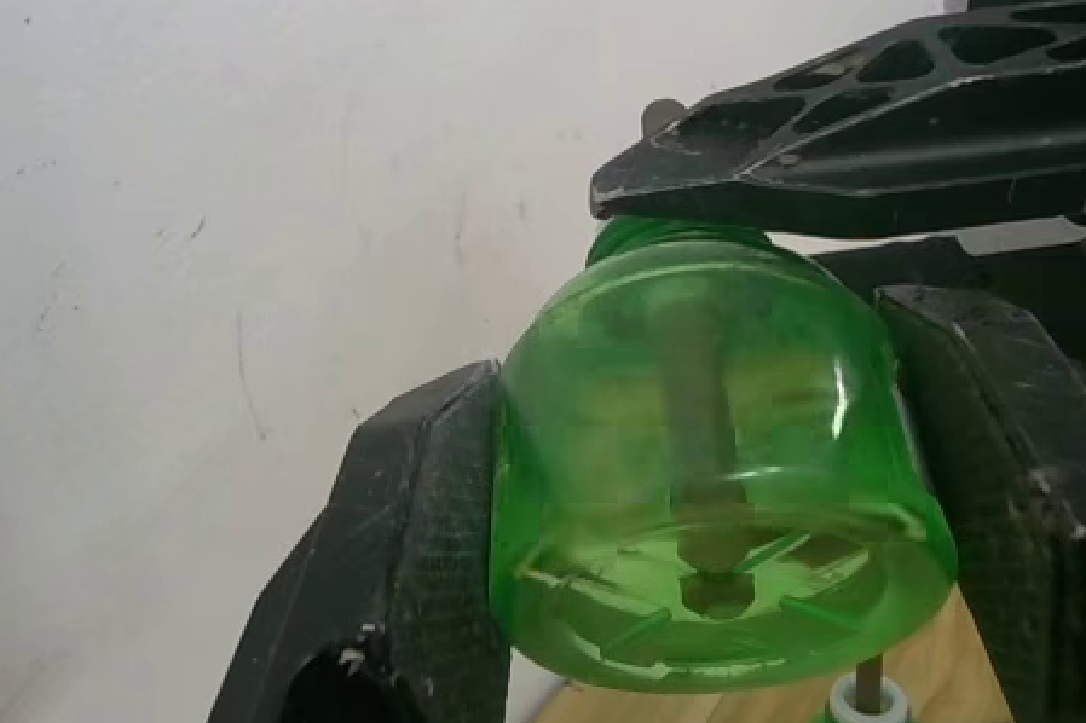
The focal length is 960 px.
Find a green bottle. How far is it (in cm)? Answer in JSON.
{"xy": [717, 513], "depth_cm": 7.7}
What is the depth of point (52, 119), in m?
0.19
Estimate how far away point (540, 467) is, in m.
0.09
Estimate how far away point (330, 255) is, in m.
0.26
